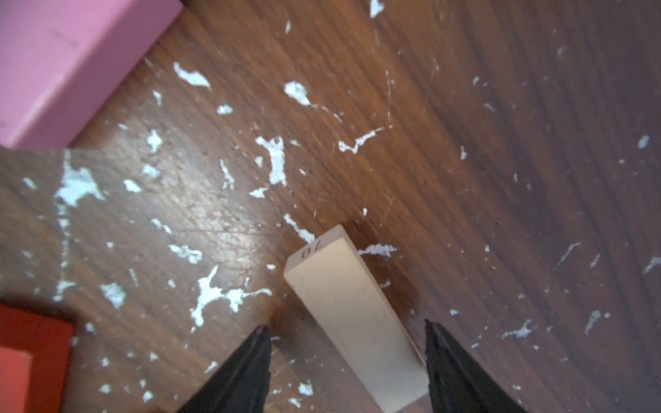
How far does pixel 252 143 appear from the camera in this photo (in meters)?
0.081

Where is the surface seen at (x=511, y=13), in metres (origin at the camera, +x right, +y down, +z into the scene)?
(0.057, -0.061, 0.077)

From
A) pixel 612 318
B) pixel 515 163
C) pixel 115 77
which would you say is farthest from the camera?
pixel 612 318

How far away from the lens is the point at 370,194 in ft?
0.289

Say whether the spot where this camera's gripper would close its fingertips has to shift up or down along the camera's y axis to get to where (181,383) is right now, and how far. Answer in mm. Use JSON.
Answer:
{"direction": "down", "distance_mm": 21}

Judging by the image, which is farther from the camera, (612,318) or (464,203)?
(612,318)

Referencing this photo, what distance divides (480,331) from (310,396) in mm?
85

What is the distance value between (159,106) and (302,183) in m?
0.052

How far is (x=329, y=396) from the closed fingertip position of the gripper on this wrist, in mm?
37

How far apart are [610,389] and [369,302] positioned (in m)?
0.156

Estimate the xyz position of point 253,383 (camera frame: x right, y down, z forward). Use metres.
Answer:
(-0.032, 0.061, 0.085)

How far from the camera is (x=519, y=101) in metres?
0.084

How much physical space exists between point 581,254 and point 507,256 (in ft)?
0.115

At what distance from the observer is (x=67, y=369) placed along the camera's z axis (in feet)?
0.312

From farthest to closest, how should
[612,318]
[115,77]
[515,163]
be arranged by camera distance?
[612,318]
[515,163]
[115,77]

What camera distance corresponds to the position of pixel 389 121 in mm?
82

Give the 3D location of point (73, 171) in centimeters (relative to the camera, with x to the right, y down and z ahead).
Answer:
(-9.0, -1.1, 7.8)

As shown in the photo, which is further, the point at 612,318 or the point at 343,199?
the point at 612,318

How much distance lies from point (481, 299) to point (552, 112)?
7.5 centimetres

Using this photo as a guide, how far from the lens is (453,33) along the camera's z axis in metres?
0.077

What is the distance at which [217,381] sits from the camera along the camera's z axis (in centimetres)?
7.0

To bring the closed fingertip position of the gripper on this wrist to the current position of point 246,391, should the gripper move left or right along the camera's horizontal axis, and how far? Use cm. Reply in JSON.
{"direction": "left", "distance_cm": 3.4}

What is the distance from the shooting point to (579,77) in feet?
0.275

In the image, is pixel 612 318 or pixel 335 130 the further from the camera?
pixel 612 318

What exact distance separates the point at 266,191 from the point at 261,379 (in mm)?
70

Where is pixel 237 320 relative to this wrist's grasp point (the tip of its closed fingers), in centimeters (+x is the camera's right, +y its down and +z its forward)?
(-4.4, -0.7, 0.1)

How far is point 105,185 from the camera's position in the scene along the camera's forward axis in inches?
3.15
